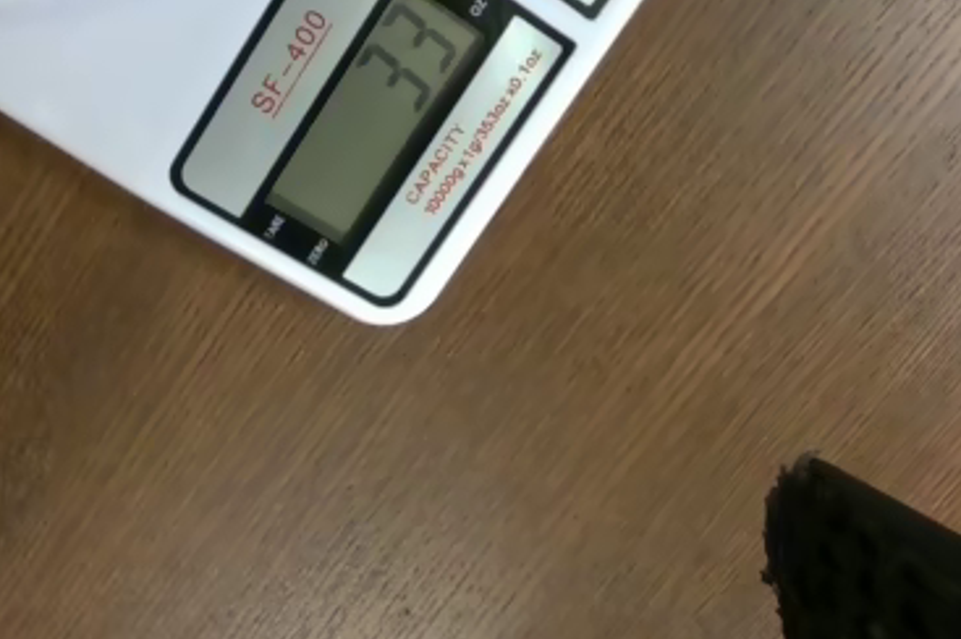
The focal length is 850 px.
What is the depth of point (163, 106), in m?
0.17
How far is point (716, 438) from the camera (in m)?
0.21
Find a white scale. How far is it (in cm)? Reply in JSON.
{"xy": [294, 17], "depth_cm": 16.6}
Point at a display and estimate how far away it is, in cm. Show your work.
Location: (399, 77)
Endpoints: (304, 221), (444, 12)
Size in pixels = sqrt((444 - 304)^2 + (221 - 12)^2) = 252 px
Physical size ≈ 5.1 cm
Distance from the camera = focal length * physical size / size in pixels = 850 * 5.1 / 252 = 17.2 cm
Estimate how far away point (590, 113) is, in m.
0.19
